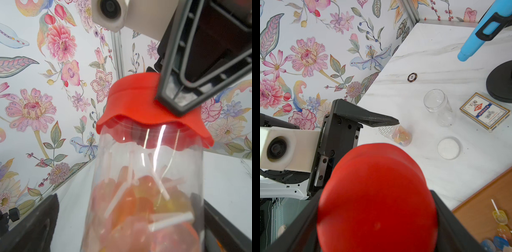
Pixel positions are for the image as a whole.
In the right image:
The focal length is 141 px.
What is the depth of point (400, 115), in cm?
54.4
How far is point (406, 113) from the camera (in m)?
0.530
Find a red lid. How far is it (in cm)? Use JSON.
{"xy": [377, 196], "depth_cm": 6.7}
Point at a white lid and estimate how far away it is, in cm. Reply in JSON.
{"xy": [449, 147], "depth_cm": 39.2}
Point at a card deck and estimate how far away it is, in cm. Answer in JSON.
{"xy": [485, 111], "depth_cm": 35.9}
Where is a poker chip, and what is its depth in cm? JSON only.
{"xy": [412, 77], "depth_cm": 58.1}
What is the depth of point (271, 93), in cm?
58.7
